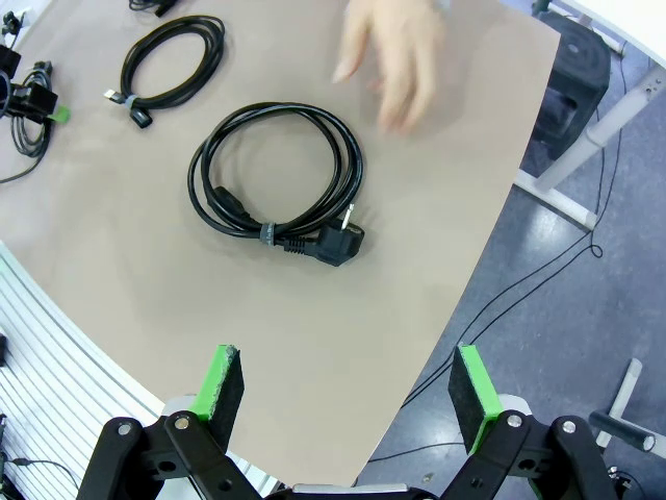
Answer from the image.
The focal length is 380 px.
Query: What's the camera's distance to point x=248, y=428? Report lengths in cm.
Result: 32.7cm from the camera.
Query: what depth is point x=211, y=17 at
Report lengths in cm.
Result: It's 39.6cm away.
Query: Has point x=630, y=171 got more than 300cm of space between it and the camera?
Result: Nope
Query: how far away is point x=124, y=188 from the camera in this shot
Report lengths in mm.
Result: Maybe 383mm.
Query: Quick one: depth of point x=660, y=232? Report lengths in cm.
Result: Maybe 109.7cm.
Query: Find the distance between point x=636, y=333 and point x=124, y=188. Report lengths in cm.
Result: Around 156.8cm, point to point.
